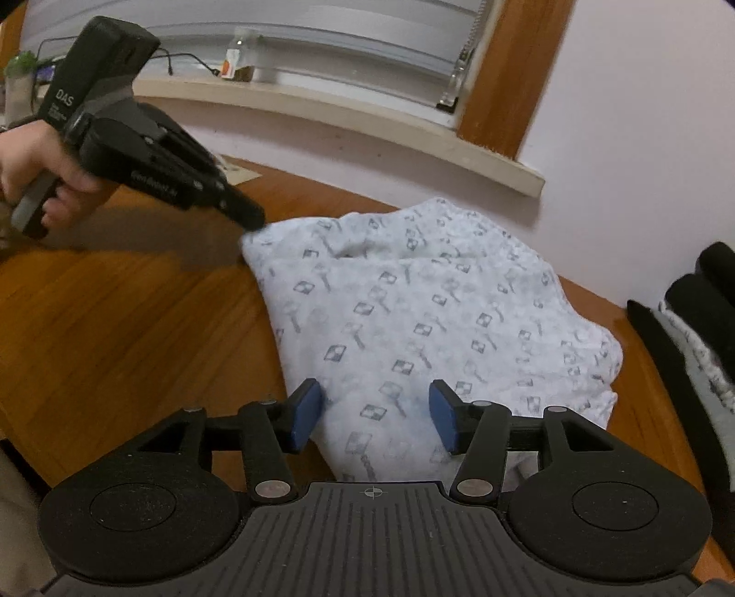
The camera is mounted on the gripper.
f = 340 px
Looking at the white patterned garment @ x=427, y=317 and the surface at x=557, y=430, what sits nearer the lens is the surface at x=557, y=430.
The camera sees the wooden tabletop @ x=115, y=322 at a depth of 18 cm.
With the surface at x=645, y=210 set to zero depth, the surface at x=181, y=110 sits at 6 cm.
Measured point to point, the white patterned garment @ x=427, y=317 and the wooden tabletop @ x=115, y=322 are 20 cm apart.
